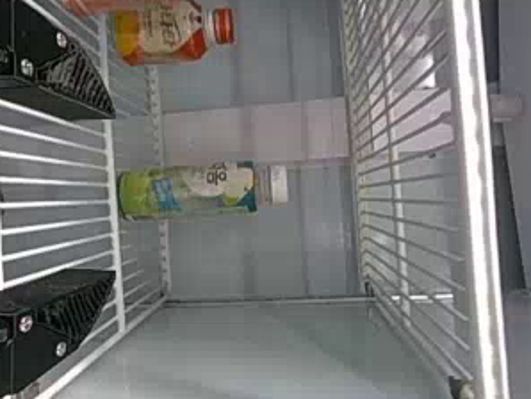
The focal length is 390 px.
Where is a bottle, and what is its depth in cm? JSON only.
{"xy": [166, 34], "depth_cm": 41.2}
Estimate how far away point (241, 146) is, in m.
0.555
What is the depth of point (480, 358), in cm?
19.6
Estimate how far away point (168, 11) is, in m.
0.411
